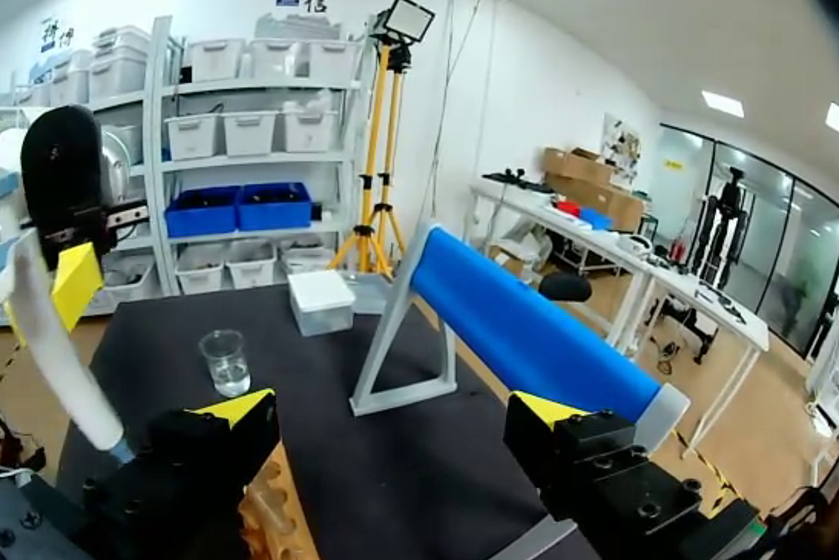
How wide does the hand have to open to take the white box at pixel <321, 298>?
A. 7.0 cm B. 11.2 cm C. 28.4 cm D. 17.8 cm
B.
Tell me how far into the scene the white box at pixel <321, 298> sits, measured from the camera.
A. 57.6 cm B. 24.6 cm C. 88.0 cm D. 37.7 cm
A.
